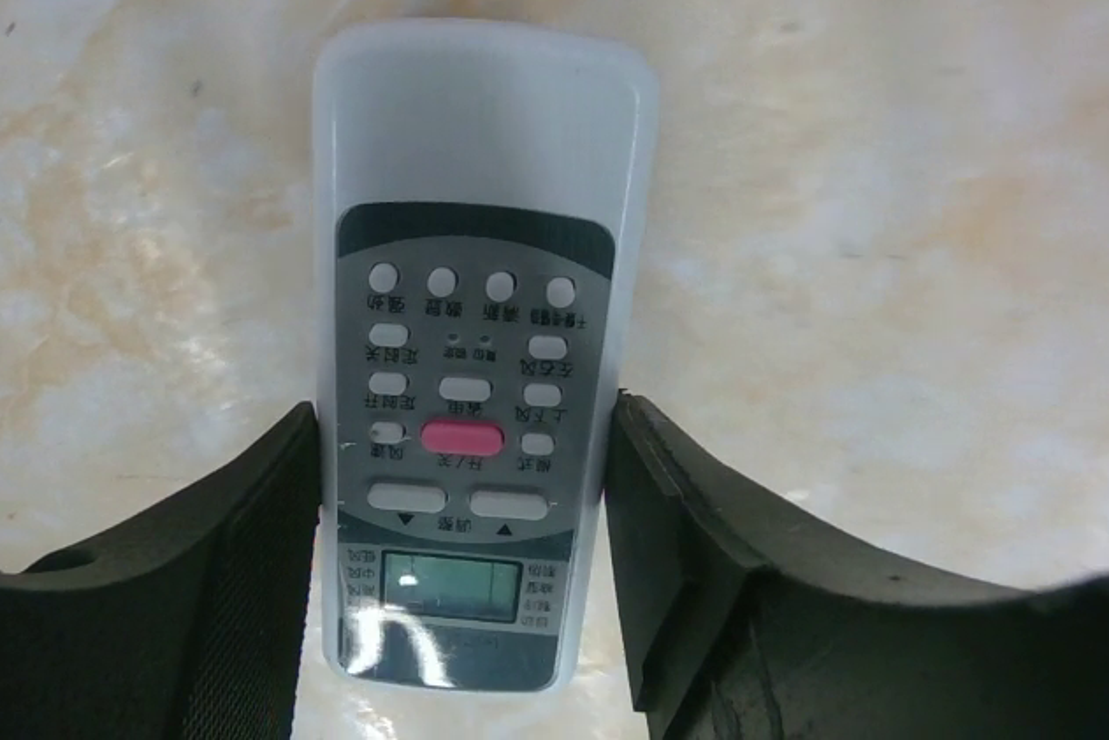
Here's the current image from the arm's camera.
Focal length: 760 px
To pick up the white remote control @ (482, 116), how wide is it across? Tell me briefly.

5.2 centimetres, roughly.

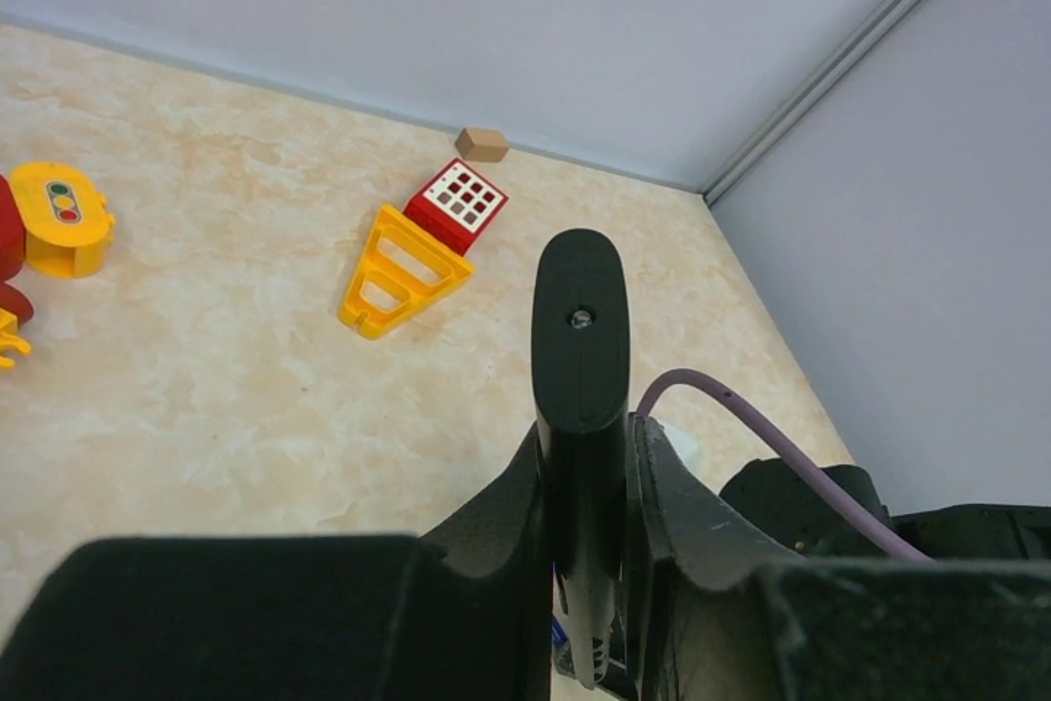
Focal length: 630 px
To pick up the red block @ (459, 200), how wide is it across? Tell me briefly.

6.2 centimetres, roughly.

